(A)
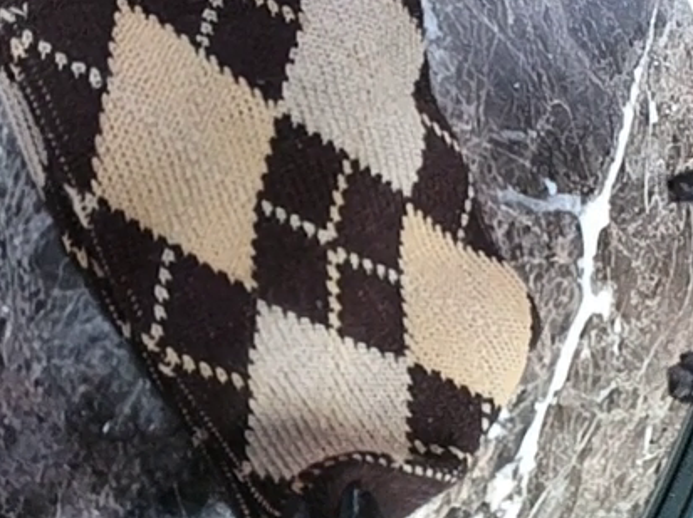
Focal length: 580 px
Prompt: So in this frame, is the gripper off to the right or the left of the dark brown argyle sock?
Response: Right.

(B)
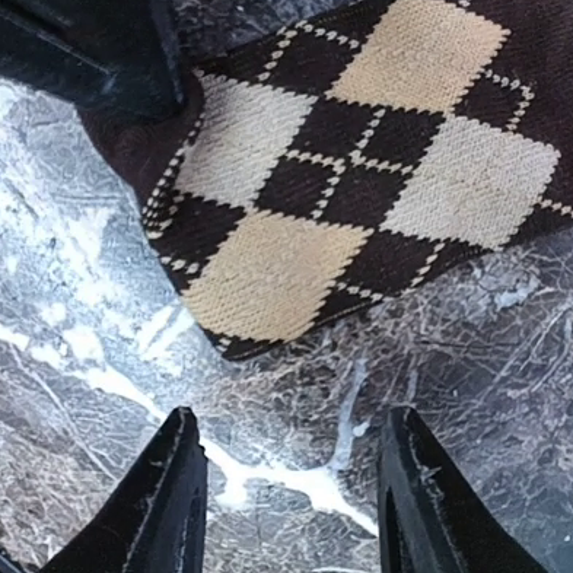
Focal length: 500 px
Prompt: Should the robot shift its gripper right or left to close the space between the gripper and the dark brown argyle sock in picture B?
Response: Right.

